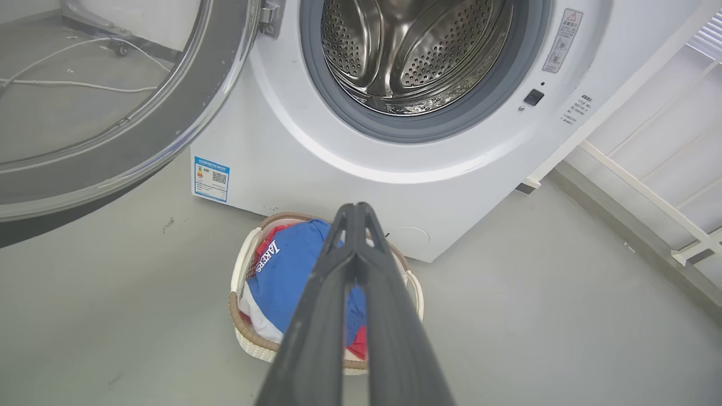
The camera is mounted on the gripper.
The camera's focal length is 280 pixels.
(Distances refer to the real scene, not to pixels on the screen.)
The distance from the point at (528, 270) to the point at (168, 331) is 40 in.
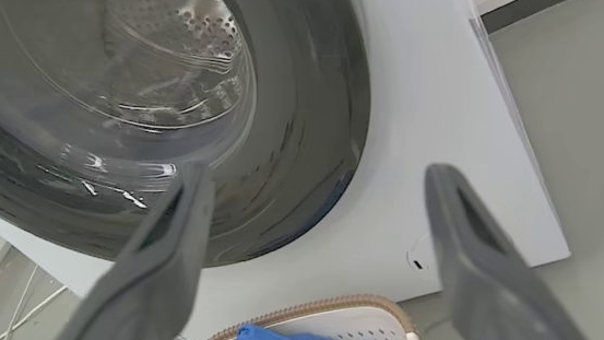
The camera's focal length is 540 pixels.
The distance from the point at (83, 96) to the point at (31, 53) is 3 in.
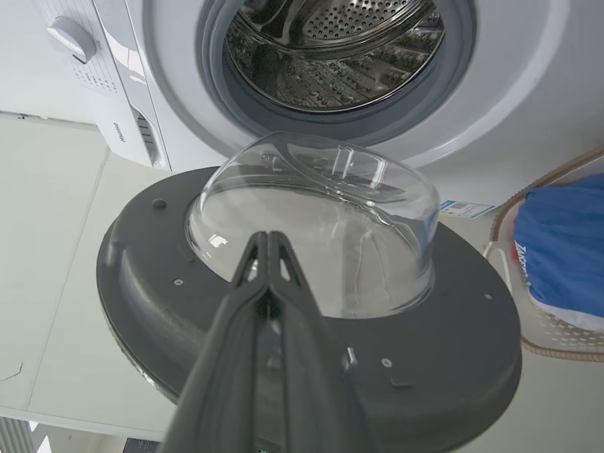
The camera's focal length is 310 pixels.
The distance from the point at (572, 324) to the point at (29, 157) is 74 in.
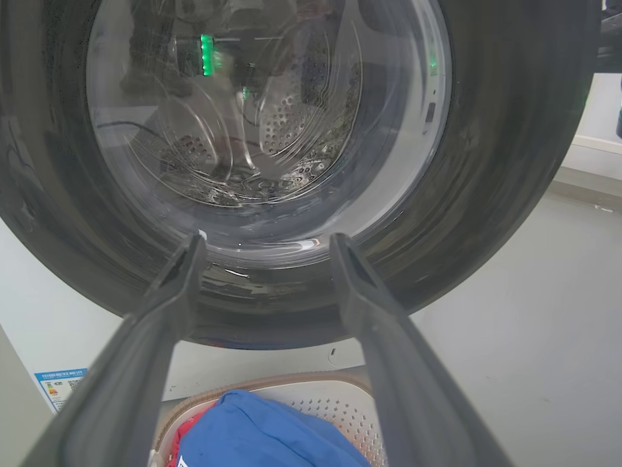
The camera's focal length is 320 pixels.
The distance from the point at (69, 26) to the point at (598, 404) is 39 in.
